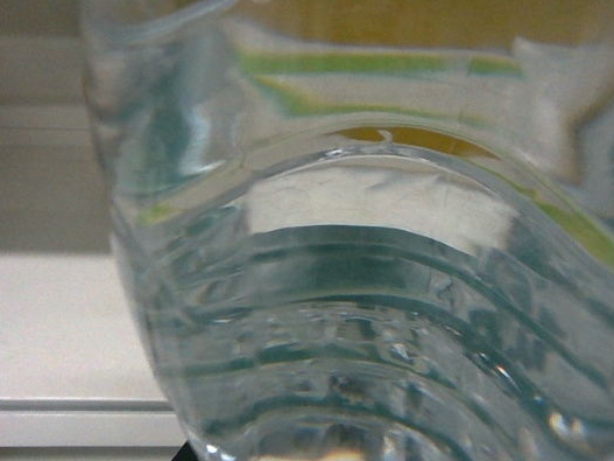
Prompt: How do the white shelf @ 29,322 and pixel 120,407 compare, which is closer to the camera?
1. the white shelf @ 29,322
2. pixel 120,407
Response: 2

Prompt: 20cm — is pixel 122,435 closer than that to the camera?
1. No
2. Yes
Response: 1

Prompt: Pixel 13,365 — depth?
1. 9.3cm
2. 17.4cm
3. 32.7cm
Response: 3

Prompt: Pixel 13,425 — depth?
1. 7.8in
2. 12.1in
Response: 2

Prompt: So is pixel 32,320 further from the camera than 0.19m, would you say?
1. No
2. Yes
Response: 2

